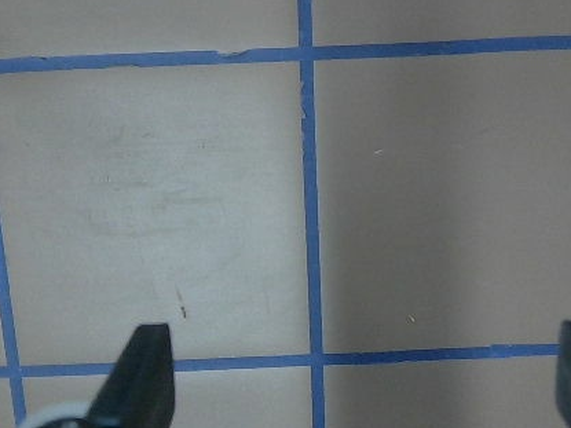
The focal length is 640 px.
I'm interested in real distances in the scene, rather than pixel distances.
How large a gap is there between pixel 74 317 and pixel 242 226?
0.152 metres

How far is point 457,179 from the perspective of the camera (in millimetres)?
477

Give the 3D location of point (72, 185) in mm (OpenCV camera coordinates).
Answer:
(-159, -22, 491)

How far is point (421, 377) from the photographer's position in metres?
0.518

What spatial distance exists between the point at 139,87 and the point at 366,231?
0.199 m

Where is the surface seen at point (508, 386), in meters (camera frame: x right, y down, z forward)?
(0.179, 0.138, 0.517)

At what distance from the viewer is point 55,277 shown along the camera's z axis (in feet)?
1.671

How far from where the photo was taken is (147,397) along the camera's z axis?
12.8 centimetres

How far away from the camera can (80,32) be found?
0.462 m

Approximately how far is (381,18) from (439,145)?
0.102 meters

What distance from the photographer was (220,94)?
46.9cm

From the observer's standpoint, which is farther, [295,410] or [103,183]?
[295,410]

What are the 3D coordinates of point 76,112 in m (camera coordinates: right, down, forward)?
(-0.153, -0.075, 0.477)

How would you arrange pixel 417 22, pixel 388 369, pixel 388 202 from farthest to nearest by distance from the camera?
pixel 388 369 → pixel 388 202 → pixel 417 22

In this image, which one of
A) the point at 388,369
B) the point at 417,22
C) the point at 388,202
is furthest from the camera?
the point at 388,369

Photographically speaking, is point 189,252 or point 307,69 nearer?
point 307,69

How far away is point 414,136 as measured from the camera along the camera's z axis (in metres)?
0.470

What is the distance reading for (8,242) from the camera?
50.4cm

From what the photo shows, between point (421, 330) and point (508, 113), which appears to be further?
point (421, 330)

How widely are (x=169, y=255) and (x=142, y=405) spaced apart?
382mm

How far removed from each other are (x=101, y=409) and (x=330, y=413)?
439 millimetres

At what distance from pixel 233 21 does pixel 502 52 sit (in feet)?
0.641

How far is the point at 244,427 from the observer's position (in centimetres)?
53.5
